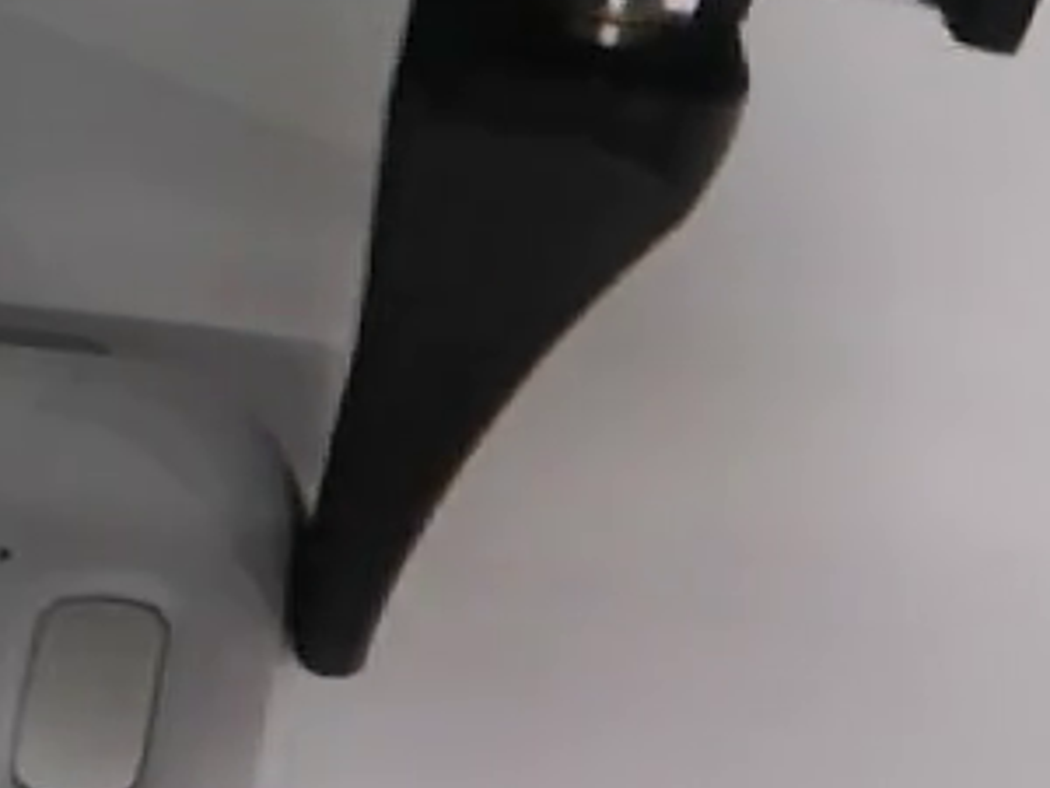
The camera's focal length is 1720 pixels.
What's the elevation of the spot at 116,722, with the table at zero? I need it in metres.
It's 0.028 m up.
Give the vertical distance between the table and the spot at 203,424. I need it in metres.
Its height is 0.026 m.
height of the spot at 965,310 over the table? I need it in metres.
It's 0.000 m up.
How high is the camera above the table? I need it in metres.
The camera is at 0.187 m.
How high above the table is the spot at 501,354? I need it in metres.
Its height is 0.060 m.
